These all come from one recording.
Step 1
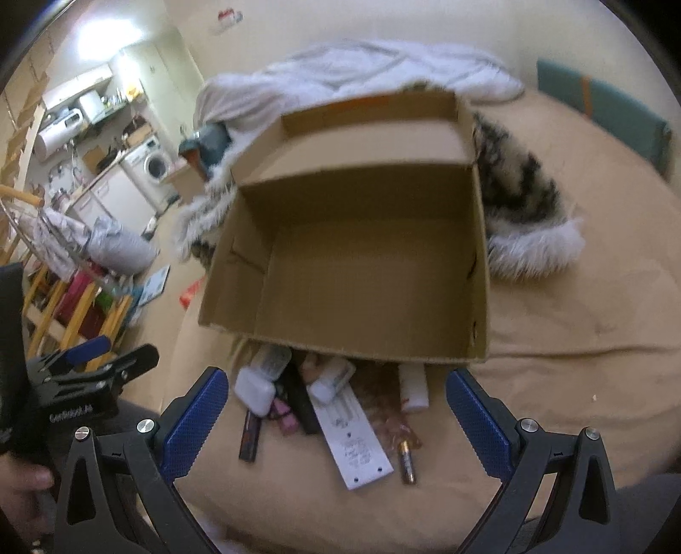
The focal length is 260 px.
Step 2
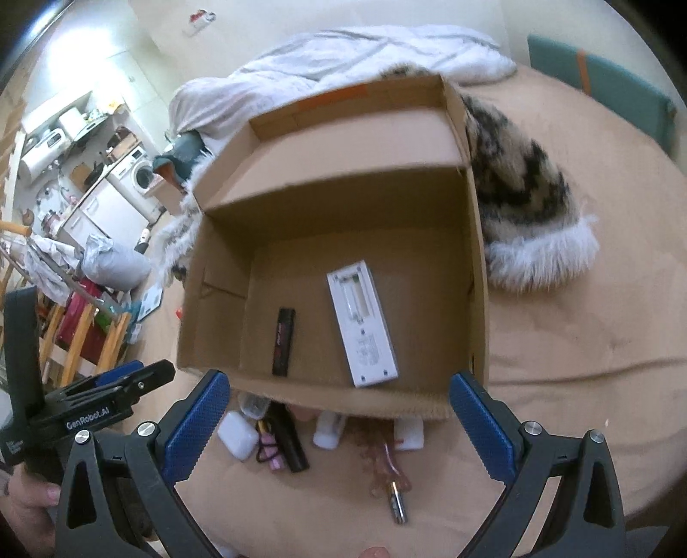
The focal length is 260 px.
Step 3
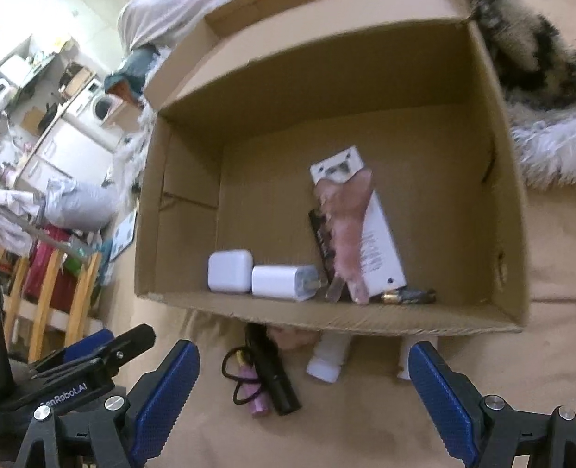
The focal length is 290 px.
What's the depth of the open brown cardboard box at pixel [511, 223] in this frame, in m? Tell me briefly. 0.113 m, roughly.
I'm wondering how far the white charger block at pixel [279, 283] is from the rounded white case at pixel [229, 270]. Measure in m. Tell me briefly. About 0.075 m apart.
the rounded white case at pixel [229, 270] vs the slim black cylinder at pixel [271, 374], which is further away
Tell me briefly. The farther one is the rounded white case.
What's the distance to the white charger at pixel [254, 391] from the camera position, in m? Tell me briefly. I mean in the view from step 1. Roughly 0.255 m from the viewpoint.
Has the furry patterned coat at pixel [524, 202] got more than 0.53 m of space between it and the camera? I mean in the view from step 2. No
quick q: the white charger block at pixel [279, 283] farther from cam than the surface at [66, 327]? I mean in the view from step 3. No
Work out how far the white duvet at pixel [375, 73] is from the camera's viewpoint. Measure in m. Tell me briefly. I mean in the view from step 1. 0.817 m from the camera.
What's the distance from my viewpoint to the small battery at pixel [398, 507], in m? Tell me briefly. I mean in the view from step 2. 0.175 m or so.
